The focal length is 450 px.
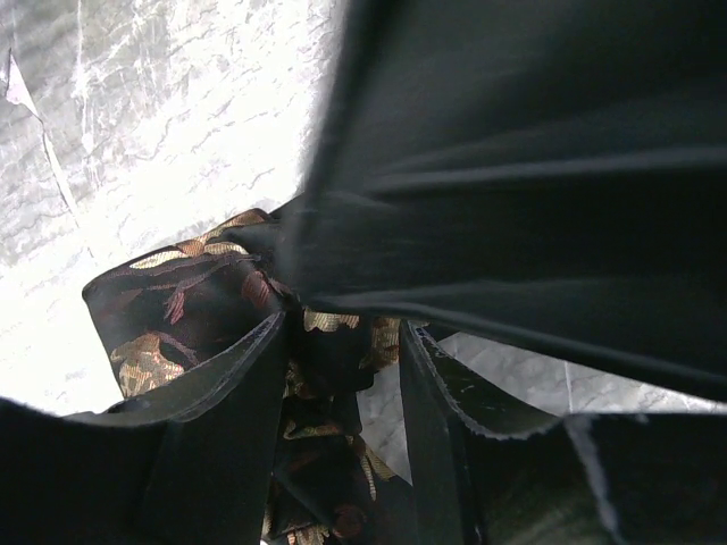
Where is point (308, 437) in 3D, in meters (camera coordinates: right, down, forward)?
(-0.018, 0.055, 0.150)

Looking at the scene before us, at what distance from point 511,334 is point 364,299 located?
2.7 cm

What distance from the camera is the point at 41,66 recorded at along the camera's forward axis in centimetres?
18.0

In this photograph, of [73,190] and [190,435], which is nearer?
[190,435]

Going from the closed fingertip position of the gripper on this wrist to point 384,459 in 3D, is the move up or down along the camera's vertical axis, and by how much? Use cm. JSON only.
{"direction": "down", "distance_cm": 5.0}

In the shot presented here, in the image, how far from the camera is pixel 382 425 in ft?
0.537

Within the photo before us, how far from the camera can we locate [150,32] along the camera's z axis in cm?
17.6

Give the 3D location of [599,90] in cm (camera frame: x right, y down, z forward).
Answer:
(2.5, -1.9, 4.6)

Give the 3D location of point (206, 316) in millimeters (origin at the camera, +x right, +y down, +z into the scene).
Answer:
(-48, 13, 138)

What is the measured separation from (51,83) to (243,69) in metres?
0.081

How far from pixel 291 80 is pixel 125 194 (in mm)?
80

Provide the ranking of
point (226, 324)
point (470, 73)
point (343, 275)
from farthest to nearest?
point (226, 324) → point (343, 275) → point (470, 73)

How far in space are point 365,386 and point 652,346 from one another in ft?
0.374

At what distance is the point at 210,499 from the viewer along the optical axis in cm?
7.4

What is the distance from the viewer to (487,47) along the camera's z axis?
0.048 meters

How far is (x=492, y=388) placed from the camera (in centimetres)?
8.8

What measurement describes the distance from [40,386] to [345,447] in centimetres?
12.7

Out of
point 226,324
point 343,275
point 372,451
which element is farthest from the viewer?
point 372,451

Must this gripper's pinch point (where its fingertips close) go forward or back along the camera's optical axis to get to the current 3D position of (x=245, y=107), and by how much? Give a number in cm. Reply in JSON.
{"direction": "forward", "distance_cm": 2.2}

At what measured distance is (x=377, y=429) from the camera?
0.538ft

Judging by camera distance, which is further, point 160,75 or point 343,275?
point 160,75

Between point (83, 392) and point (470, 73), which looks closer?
point (470, 73)

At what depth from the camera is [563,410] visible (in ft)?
0.518

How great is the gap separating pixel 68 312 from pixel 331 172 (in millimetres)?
161

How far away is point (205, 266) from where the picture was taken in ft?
0.466

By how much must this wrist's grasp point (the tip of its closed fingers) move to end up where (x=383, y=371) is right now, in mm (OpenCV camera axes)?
(14, 18, 15)

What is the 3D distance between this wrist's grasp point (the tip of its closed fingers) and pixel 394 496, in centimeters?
6.5
